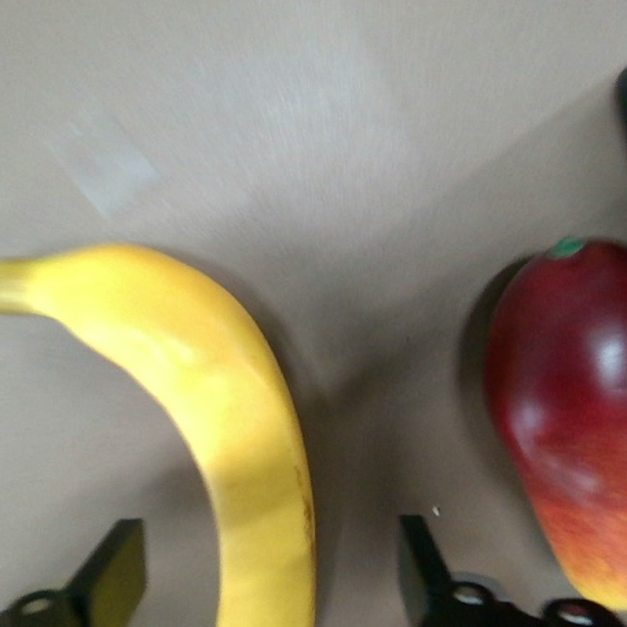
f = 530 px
Operator: At which pixel can you see a banana, and how far away, in cm? Write "not visible" for anything that's not in the picture.
Robot: (233, 411), 16 cm
Operator: Where in the image do you see a mango, and how far from the camera (in cm)? Write "not visible" for anything that's not in the picture.
Robot: (613, 425), 14 cm
